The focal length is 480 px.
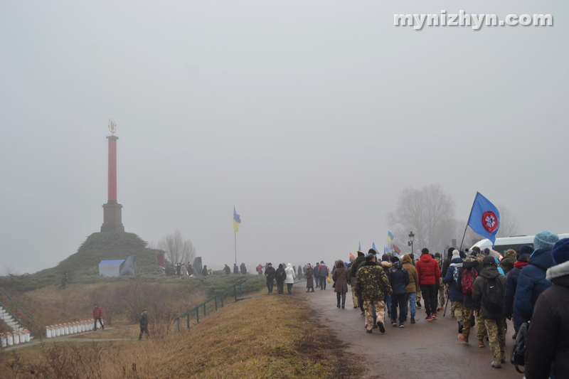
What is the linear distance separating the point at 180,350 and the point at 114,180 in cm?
5471

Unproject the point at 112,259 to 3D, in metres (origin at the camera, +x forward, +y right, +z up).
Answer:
(57.75, -20.53, -8.42)

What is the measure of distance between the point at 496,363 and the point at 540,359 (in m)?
4.93

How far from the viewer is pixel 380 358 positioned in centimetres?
871

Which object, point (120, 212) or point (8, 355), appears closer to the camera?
point (8, 355)

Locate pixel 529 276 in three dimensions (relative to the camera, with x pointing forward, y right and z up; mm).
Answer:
(5461, 2770, -989)

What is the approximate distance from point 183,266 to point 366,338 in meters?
41.3

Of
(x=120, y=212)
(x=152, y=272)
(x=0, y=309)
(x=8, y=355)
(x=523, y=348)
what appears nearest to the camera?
(x=523, y=348)

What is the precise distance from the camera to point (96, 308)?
31.6m

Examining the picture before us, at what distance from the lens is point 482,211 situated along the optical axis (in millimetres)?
13945

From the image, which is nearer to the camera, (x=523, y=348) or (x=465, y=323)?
(x=523, y=348)

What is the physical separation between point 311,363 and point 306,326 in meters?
4.86

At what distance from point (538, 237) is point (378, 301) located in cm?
639

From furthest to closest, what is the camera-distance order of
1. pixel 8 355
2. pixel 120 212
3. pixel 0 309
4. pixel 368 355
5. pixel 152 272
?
pixel 120 212, pixel 152 272, pixel 0 309, pixel 8 355, pixel 368 355

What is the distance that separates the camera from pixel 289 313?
53.3 feet

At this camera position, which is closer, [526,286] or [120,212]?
[526,286]

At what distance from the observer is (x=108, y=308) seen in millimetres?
37594

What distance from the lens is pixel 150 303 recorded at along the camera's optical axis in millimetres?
37375

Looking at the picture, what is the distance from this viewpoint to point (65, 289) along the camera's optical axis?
151 ft

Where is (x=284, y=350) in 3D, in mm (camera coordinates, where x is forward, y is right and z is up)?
(9688, -7, -3223)

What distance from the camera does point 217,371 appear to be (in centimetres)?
876

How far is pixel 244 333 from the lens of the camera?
12766mm

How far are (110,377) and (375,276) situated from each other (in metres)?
6.87
